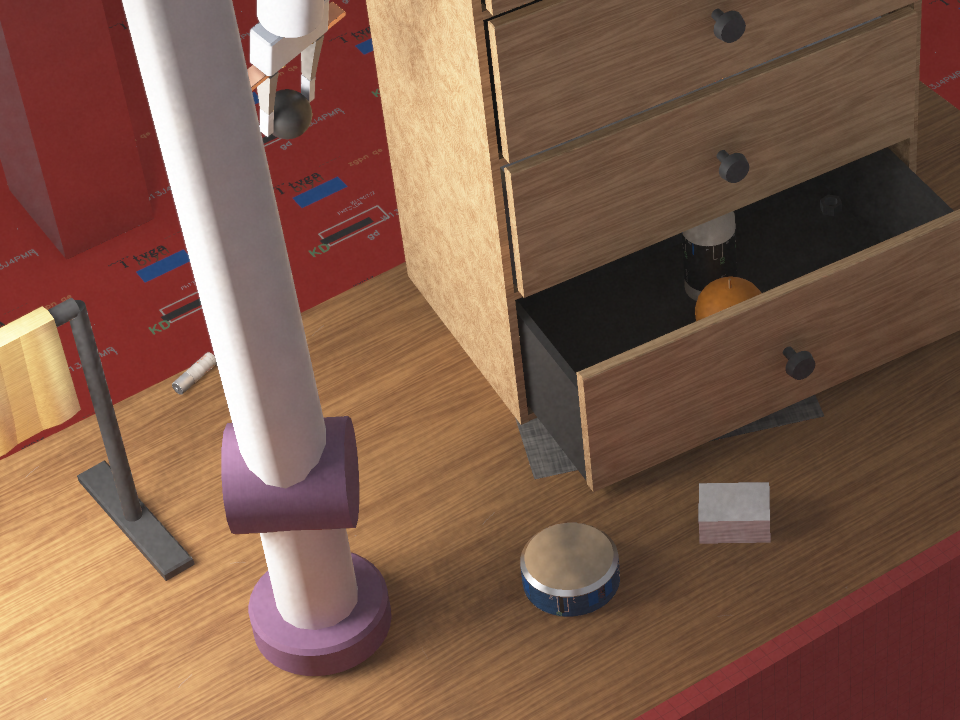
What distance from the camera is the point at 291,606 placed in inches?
84.81

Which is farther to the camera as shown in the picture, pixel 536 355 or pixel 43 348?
pixel 536 355

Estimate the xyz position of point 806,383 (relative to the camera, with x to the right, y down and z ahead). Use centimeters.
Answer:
(29.8, 2.1, 233.2)

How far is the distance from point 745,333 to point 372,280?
446 mm

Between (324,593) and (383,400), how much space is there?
31.5 cm

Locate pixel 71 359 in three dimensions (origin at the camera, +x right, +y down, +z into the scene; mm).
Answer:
(-587, -1, 3672)

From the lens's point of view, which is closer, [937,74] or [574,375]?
[574,375]

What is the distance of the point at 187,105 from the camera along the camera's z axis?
5.670 feet

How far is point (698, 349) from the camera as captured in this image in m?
2.233

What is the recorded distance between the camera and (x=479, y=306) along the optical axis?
2.344 metres

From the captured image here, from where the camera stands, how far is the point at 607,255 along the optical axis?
7.439 feet

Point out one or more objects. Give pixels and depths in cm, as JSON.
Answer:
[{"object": "battery", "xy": [194, 373], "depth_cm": 244.2}, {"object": "can", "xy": [570, 569], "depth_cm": 219.0}]

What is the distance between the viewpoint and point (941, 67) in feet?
13.008

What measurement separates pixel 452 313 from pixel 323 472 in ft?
1.415

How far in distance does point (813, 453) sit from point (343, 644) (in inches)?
18.52

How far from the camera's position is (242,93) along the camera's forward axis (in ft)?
5.740

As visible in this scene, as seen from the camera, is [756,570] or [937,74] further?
[937,74]

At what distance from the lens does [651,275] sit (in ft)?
8.146
